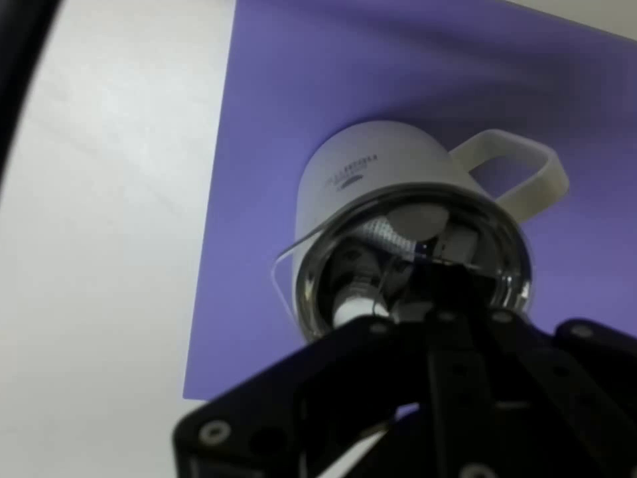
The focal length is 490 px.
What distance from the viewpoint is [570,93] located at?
23.5 cm

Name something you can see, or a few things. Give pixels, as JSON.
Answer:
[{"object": "side handle", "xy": [529, 182]}]

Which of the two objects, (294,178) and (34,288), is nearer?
(294,178)

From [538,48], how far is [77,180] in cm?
23.2

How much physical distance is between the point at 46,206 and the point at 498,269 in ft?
0.72

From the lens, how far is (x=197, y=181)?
0.823 ft

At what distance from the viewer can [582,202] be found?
26.0 centimetres

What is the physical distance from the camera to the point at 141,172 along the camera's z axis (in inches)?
9.79

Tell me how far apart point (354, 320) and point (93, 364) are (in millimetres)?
231

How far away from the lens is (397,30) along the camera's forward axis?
0.22 m

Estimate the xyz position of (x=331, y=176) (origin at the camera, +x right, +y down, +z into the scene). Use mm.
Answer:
(5, -25, 193)

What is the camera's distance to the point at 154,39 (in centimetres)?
22.2

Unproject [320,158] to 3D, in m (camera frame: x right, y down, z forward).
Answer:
(0.001, -0.037, 0.227)

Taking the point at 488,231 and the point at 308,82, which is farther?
the point at 308,82

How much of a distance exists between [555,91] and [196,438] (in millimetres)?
230

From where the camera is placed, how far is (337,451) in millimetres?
110

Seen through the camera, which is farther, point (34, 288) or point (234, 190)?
point (34, 288)

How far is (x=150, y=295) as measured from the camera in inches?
10.98
